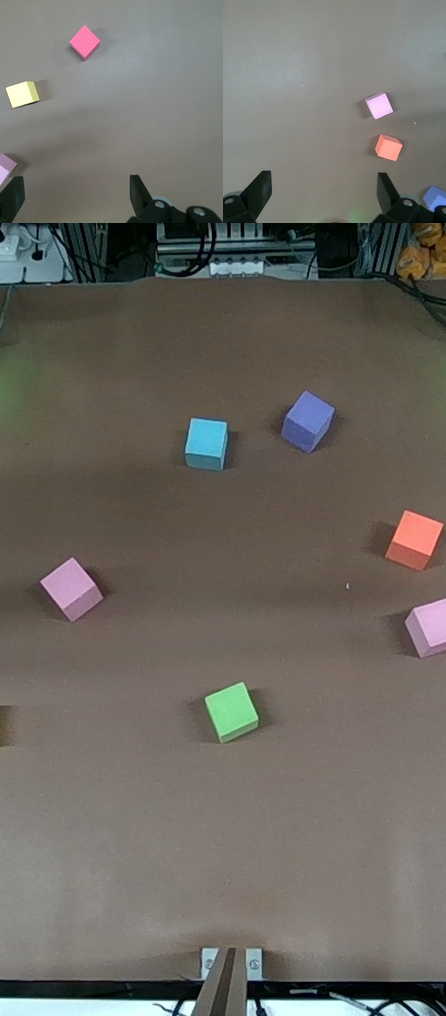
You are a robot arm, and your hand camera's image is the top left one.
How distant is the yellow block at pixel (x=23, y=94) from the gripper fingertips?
15.5 inches

